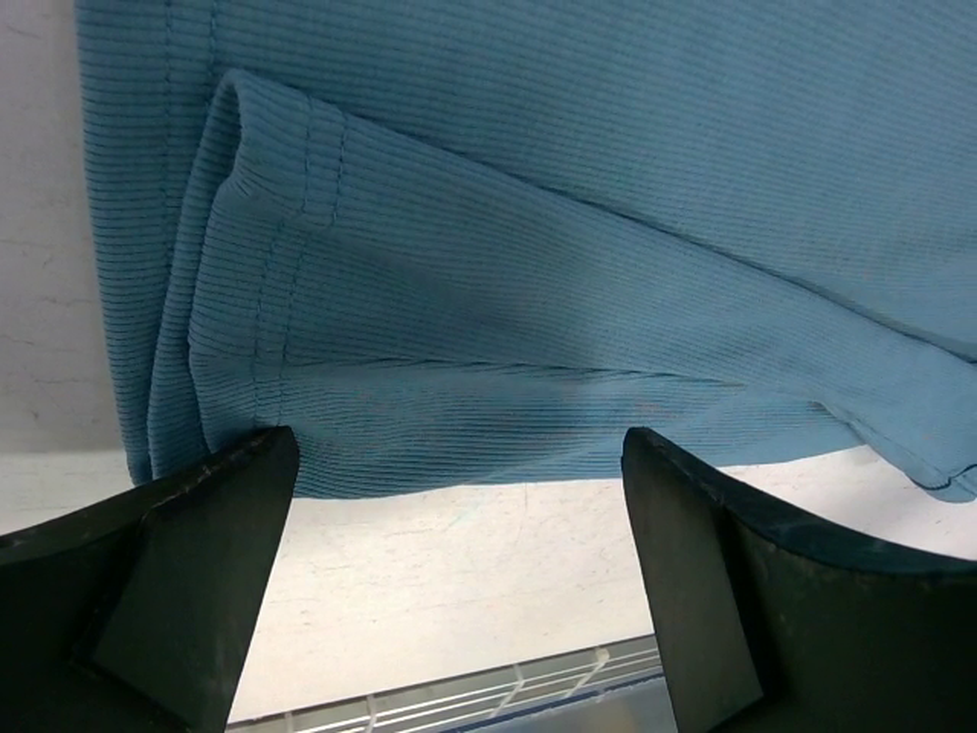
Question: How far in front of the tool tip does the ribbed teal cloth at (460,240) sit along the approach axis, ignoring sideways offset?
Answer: 15 mm

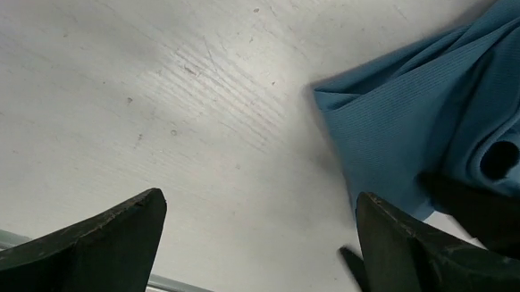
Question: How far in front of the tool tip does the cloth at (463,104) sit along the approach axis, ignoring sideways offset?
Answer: 105 mm

